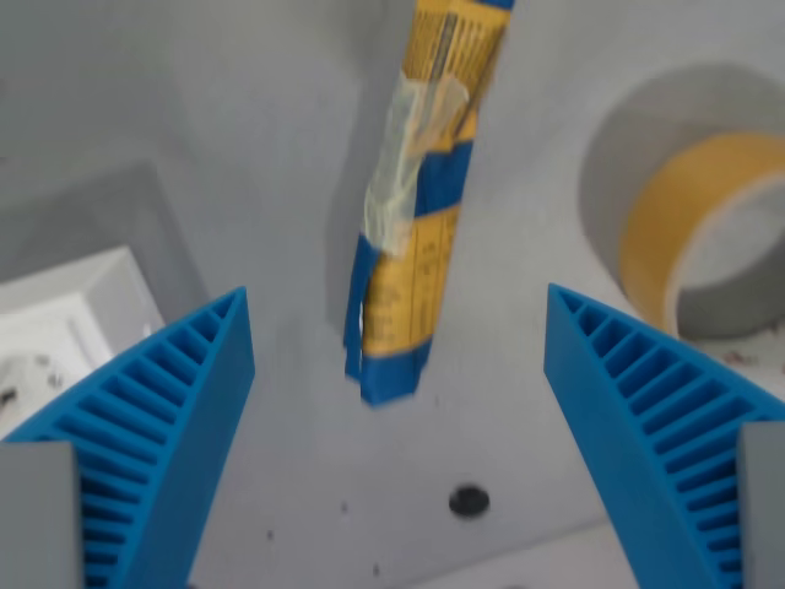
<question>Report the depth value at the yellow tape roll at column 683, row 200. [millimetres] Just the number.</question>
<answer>247</answer>
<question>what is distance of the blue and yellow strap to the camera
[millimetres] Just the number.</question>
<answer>256</answer>
